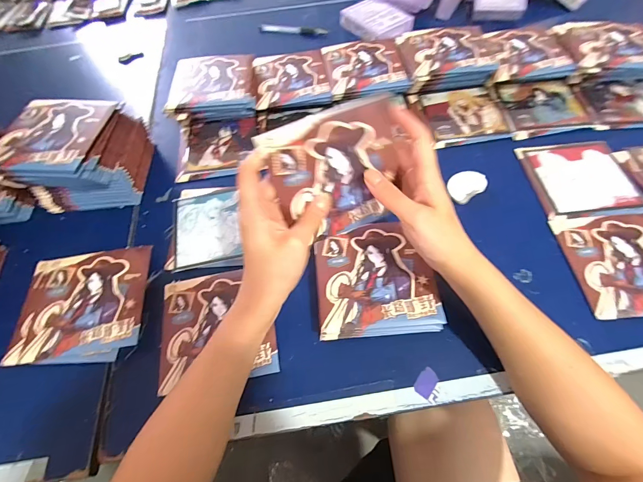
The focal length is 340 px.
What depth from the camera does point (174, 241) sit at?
1.349 ft

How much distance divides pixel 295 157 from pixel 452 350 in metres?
0.239

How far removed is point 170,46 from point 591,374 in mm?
798

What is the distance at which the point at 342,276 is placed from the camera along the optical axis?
348 millimetres

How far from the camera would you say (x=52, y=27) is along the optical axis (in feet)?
2.420

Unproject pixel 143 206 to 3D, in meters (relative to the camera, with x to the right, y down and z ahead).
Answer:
(-0.236, -0.045, 0.446)

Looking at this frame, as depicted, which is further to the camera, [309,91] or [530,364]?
[309,91]

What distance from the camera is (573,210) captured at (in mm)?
400

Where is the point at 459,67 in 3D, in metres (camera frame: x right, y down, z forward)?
(0.198, -0.248, 0.480)

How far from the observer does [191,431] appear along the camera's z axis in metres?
0.264

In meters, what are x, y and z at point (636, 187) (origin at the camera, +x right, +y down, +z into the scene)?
(0.386, -0.065, 0.412)

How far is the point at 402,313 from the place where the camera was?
0.326 m

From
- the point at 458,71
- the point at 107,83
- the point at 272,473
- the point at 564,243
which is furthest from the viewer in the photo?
the point at 272,473

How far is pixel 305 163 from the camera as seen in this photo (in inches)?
11.45

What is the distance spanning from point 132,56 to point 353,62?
42.4 cm

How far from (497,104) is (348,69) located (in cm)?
23.0

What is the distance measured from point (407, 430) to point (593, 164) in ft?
1.388

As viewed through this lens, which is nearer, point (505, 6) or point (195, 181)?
point (195, 181)

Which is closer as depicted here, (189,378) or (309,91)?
(189,378)

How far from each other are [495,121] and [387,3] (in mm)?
332

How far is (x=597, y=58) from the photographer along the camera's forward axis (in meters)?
0.483

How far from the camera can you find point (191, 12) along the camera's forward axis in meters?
0.718

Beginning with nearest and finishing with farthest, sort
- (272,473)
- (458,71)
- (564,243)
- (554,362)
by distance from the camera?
1. (554,362)
2. (564,243)
3. (458,71)
4. (272,473)
